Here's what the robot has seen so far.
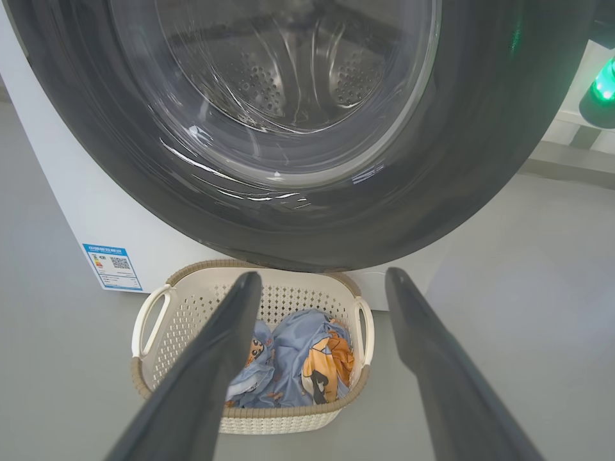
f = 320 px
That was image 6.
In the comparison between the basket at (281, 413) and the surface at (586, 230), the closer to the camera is the basket at (281, 413).
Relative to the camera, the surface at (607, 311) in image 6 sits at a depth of 26 inches.
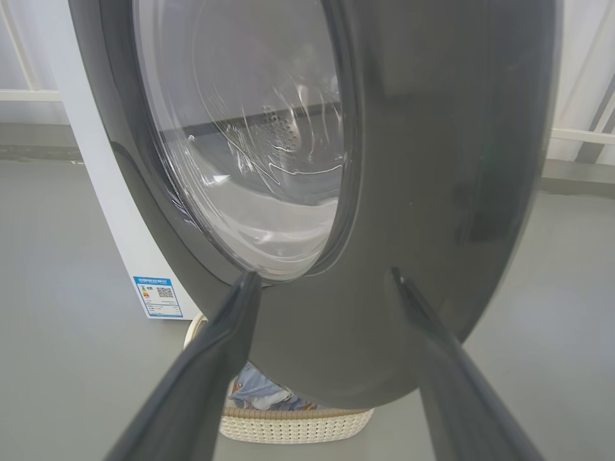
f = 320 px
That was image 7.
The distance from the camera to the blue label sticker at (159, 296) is 23 inches.
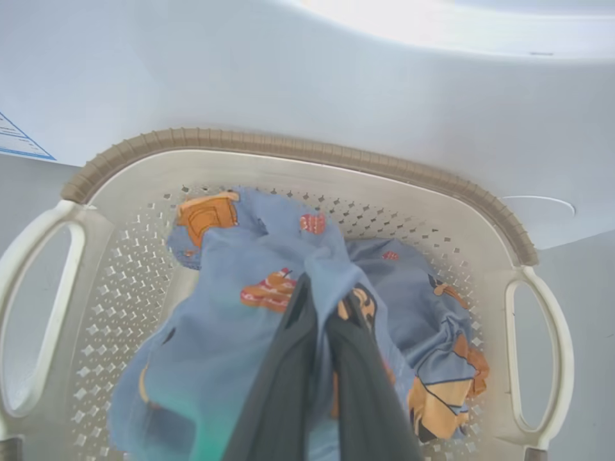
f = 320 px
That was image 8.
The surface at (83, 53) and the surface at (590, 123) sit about 9 inches from each other.
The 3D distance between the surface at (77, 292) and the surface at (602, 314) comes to 18 inches.
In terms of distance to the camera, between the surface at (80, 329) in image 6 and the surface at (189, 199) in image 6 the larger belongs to the surface at (80, 329) in image 6.
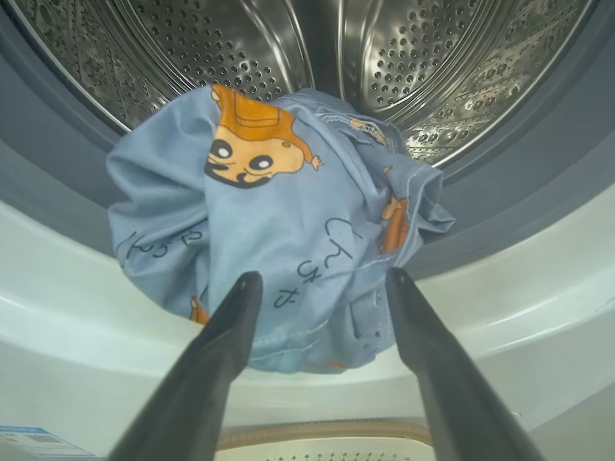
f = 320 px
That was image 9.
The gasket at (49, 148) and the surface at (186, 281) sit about 3 inches from each other.
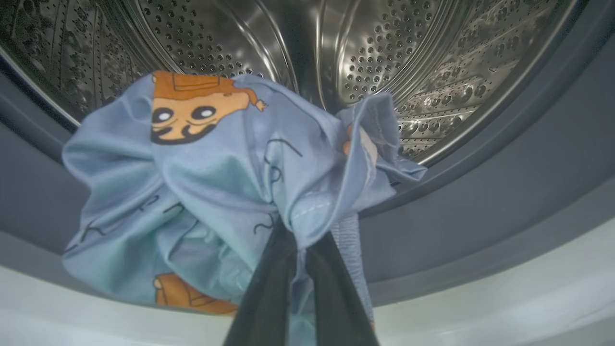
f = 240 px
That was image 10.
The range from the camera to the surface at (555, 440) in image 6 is 18 inches.
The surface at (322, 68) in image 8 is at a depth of 5 inches.
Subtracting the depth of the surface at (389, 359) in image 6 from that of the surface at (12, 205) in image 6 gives 7 inches.
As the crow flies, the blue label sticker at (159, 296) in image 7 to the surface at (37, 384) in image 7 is 9 inches.
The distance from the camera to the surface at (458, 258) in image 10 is 4 inches.
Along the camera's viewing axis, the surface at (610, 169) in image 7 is 45 inches out.
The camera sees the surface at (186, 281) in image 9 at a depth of 6 inches.
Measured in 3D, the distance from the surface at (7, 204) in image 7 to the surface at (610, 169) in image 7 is 84 inches.
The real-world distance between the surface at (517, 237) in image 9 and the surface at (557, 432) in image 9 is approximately 16 inches.
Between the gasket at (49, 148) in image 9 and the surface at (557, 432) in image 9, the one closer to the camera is the gasket at (49, 148) in image 9.
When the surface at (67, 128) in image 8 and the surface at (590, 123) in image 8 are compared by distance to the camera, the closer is the surface at (590, 123) in image 8.
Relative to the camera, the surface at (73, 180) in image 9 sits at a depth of 5 inches.
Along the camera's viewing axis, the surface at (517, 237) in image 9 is 5 inches out.
